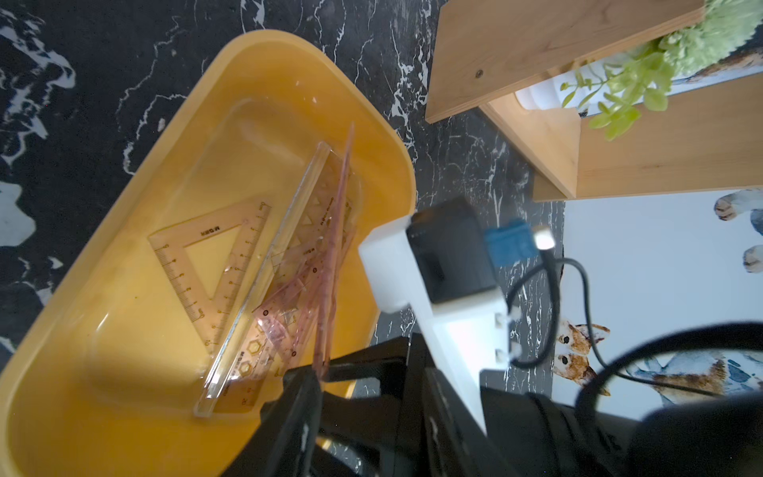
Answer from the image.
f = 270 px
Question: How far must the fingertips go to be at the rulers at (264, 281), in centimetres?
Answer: 14.0 cm

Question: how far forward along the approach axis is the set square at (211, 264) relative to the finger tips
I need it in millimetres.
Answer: 94 mm

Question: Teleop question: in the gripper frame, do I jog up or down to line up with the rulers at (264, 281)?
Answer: down

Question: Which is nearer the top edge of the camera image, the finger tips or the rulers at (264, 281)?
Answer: the rulers at (264, 281)

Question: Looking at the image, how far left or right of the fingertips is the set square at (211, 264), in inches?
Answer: left by 4.4 in

